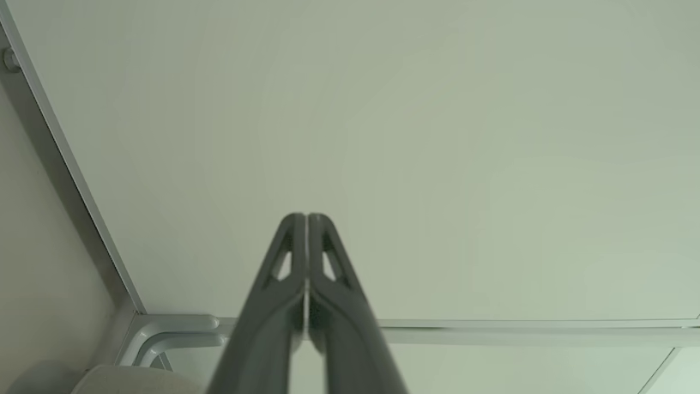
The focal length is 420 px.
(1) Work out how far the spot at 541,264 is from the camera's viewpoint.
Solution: Depth: 776mm.
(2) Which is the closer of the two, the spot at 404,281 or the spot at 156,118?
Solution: The spot at 156,118.
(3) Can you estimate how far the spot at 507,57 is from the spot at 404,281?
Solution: The distance is about 427mm.
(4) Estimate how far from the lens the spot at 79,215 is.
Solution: Roughly 756mm.
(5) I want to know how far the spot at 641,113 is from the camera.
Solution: 600mm from the camera.
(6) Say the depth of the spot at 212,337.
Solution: Roughly 871mm.
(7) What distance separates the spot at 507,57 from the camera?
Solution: Around 557mm.
